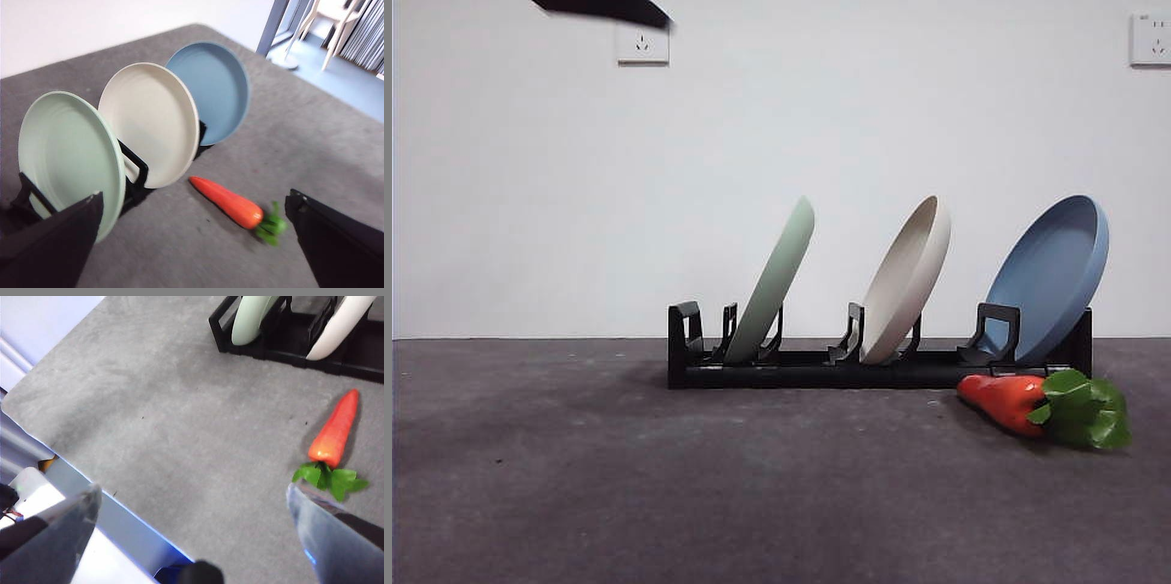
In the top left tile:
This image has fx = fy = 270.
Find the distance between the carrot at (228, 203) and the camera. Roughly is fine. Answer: Roughly 45 centimeters.
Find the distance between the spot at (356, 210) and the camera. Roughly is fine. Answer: Roughly 54 centimeters.
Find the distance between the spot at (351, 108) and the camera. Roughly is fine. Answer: Roughly 80 centimeters.
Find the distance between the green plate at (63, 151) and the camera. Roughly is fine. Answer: Roughly 39 centimeters.
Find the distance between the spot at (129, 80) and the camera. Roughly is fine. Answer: Roughly 46 centimeters.
